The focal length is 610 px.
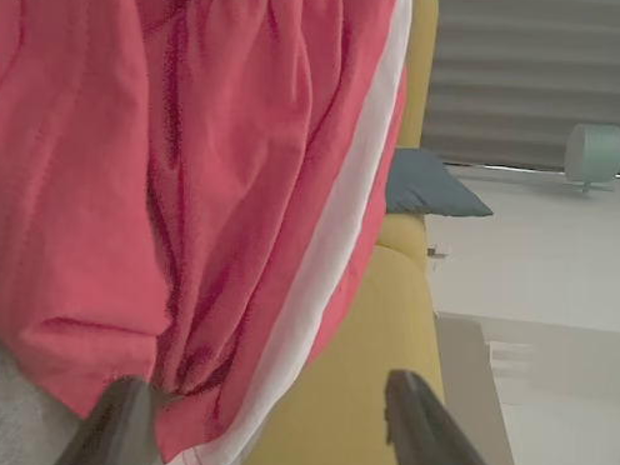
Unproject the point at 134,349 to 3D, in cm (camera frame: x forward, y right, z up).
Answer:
(17.4, -5.2, -3.4)

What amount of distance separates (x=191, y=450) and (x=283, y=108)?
0.481ft

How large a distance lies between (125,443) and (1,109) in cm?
8.8

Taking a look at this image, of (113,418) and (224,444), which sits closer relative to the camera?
(113,418)

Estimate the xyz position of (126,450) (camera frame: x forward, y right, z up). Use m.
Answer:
(0.085, -0.027, -0.032)

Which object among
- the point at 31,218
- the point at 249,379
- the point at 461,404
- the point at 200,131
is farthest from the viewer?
the point at 461,404

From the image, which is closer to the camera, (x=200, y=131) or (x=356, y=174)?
(x=200, y=131)

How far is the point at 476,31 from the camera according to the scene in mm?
3661

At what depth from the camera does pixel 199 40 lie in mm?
163

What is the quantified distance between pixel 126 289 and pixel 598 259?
2.799m

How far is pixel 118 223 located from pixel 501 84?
151.84 inches

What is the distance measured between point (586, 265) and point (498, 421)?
1.224 m

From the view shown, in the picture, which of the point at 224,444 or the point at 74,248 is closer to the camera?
the point at 74,248

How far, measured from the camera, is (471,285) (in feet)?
7.651

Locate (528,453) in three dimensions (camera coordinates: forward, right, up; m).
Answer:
(1.854, 0.676, -0.680)

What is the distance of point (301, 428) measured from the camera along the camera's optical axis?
0.993 meters

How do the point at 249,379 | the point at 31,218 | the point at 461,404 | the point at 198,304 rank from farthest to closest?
the point at 461,404
the point at 249,379
the point at 198,304
the point at 31,218

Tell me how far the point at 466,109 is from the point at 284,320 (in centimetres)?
376.9

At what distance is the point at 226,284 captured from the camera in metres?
0.207

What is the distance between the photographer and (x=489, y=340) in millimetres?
2099

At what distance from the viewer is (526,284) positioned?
236.5cm

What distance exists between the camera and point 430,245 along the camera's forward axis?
8.747 ft

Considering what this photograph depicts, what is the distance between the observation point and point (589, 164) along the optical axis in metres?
3.293
